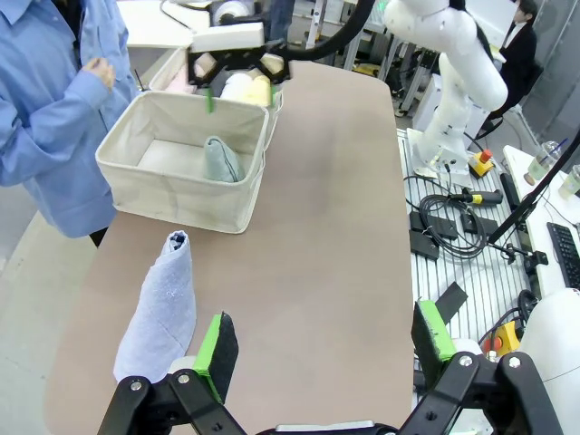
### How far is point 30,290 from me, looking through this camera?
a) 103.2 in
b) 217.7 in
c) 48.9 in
c

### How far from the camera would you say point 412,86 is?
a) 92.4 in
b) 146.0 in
a

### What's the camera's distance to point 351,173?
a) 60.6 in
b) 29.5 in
b

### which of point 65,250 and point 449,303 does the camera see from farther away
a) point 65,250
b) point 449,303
a

